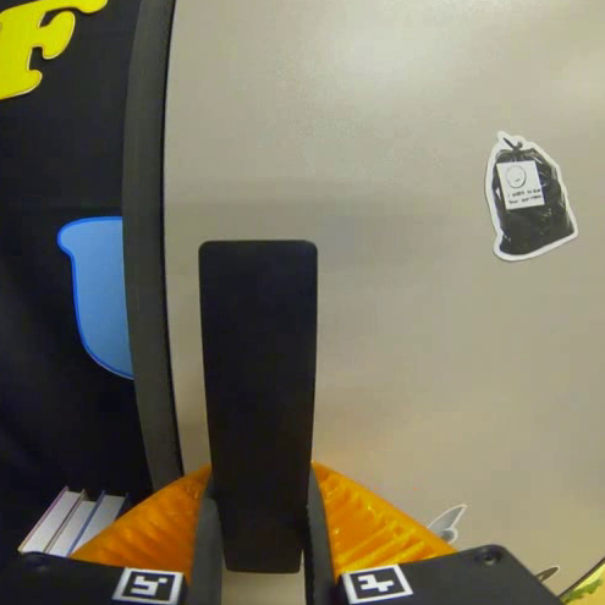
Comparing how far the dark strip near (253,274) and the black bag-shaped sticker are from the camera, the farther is the black bag-shaped sticker.
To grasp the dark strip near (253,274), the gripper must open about 2.7 centimeters.
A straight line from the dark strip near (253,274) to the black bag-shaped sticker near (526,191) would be 11.0 centimeters long.
